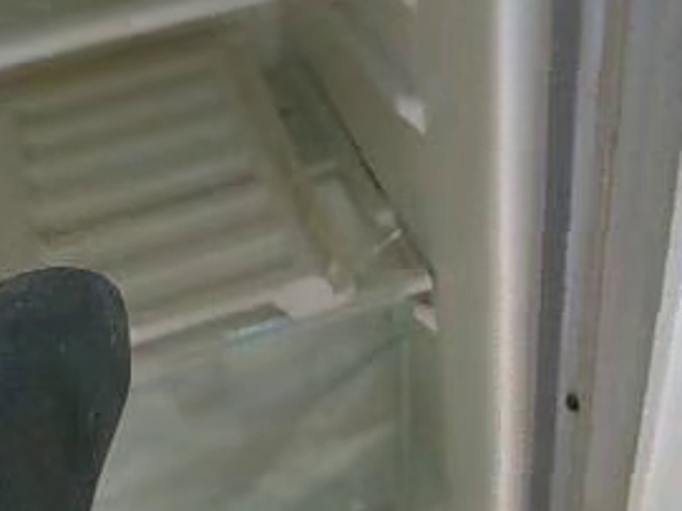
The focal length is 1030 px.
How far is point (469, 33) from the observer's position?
0.39 metres

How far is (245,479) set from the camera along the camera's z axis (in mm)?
605

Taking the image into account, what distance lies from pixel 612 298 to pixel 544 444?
115 millimetres

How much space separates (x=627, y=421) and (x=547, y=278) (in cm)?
6.9

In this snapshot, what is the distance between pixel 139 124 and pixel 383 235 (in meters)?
0.17

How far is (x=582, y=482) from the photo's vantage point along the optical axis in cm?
46.5

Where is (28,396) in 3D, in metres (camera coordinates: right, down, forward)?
(-0.023, 0.010, 0.077)

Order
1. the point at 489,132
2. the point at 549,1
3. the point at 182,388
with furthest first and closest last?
the point at 182,388, the point at 489,132, the point at 549,1

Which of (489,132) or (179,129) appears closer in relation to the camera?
(489,132)

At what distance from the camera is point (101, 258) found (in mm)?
538

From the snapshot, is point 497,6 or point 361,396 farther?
point 361,396

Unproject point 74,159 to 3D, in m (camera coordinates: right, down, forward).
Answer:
(-0.153, -0.055, 0.599)

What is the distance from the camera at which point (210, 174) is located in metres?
0.57

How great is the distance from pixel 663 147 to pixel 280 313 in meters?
0.24

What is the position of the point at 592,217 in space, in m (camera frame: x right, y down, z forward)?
(0.091, -0.013, 0.371)

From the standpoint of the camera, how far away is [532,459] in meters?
0.49

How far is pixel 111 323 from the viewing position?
100 millimetres

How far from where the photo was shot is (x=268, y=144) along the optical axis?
587mm

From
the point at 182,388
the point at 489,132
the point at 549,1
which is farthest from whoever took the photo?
the point at 182,388

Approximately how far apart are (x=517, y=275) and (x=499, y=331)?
0.04 m

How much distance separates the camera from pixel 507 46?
0.36 meters

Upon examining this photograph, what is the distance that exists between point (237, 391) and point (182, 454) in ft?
0.18

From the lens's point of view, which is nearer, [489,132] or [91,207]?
[489,132]
